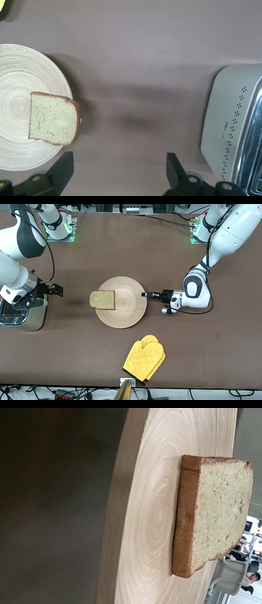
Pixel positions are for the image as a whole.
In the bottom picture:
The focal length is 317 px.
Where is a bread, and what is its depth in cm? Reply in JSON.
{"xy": [214, 512], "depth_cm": 25.3}
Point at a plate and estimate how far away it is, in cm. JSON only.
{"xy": [166, 452], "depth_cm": 19.2}
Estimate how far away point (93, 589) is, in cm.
32.2
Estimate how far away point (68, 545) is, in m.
0.25
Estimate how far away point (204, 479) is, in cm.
22.5
